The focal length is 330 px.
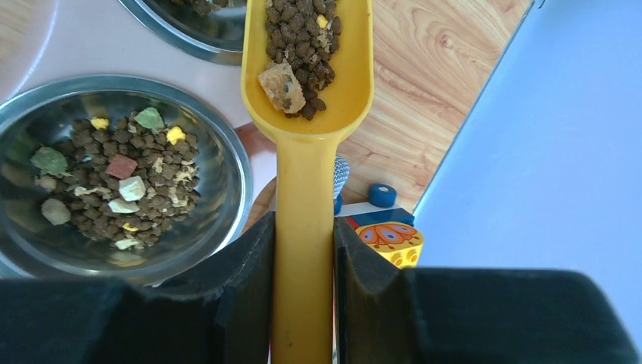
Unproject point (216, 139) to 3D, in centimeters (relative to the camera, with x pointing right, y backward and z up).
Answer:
(-6.0, -19.1, 2.4)

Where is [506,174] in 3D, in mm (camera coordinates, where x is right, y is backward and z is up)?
(224, -382, 6)

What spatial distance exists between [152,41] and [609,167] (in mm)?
395

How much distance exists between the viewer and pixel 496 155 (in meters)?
0.398

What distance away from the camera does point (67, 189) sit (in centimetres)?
18.6

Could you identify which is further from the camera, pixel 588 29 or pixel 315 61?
pixel 588 29

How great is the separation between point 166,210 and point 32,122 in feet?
0.275

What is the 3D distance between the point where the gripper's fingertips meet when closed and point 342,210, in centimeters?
15.0

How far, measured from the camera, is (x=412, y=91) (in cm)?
30.3

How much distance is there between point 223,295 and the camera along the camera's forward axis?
64mm

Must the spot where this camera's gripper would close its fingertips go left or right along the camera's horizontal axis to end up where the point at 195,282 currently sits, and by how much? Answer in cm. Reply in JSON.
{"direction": "left", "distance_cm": 2.2}

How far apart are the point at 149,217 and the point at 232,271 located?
0.147 meters

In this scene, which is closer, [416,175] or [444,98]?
[444,98]

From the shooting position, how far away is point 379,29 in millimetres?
261

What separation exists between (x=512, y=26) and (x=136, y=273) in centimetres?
40.2

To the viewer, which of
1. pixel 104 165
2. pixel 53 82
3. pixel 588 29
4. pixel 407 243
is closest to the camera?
pixel 53 82

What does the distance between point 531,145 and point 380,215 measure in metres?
0.214

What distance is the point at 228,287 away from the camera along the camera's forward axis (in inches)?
2.66

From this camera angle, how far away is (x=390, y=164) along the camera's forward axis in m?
0.329

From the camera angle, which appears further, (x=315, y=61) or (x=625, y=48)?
(x=625, y=48)

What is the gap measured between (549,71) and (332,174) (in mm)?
380

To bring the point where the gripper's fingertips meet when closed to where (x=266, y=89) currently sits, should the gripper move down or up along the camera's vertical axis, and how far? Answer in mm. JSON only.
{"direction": "up", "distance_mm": 61}

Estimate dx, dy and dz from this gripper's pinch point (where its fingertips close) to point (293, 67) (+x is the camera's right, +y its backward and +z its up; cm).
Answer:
(-0.6, -1.0, 7.4)

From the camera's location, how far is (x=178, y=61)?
0.157 meters

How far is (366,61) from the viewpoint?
5.84 inches

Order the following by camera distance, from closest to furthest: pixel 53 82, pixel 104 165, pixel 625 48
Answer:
pixel 53 82 → pixel 104 165 → pixel 625 48

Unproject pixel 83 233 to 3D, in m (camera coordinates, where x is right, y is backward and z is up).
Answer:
(-0.143, -0.197, -0.032)
